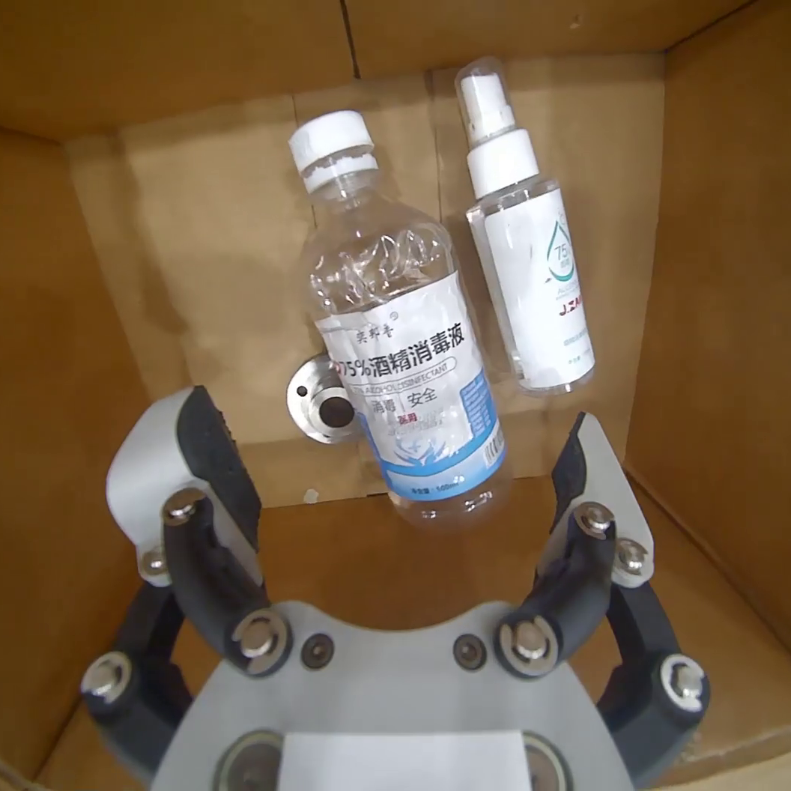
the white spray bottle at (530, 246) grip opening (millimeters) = 39
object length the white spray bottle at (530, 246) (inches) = 5.9
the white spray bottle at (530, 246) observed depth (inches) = 5.9
